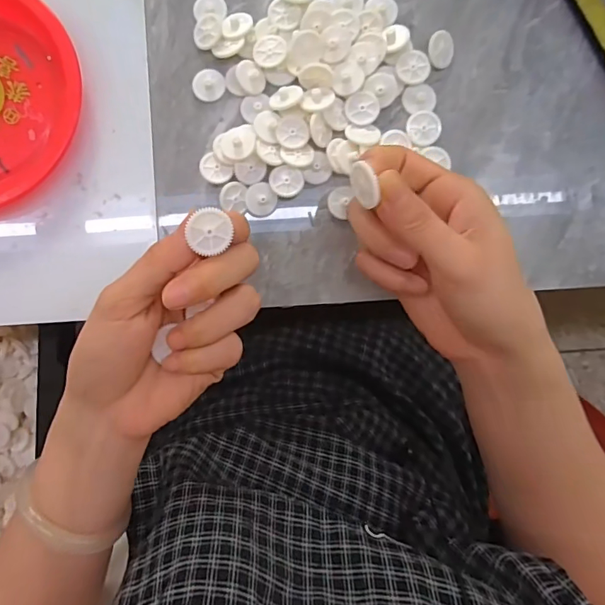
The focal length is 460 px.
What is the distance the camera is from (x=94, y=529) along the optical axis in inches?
9.58

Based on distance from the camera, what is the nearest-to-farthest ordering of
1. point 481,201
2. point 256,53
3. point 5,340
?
point 481,201
point 256,53
point 5,340

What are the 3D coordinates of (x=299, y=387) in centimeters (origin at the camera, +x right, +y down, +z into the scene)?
(-0.9, 7.4, 43.1)

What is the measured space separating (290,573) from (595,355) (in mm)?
1135

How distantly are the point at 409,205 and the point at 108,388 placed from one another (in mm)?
168

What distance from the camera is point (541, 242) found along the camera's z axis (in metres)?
0.319

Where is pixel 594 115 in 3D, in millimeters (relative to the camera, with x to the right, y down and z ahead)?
(186, -126, 319)

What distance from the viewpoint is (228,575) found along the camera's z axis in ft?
0.754

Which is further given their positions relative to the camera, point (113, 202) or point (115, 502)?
point (113, 202)

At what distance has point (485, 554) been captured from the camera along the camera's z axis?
0.940 ft

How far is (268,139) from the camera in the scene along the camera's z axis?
283 mm

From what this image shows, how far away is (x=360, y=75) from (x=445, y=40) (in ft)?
0.198

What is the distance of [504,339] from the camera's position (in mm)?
242

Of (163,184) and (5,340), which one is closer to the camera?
(163,184)

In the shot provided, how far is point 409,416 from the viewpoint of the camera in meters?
0.449

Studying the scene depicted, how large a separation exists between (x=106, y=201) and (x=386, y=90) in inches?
7.67

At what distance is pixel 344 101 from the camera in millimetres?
291

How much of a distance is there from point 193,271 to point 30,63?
203 millimetres

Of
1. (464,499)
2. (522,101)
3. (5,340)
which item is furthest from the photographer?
(464,499)

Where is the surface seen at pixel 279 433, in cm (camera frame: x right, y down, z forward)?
(-2.3, 9.8, 36.7)

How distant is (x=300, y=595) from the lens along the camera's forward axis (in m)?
0.243

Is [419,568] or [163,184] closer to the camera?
[419,568]

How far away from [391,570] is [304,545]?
0.148ft
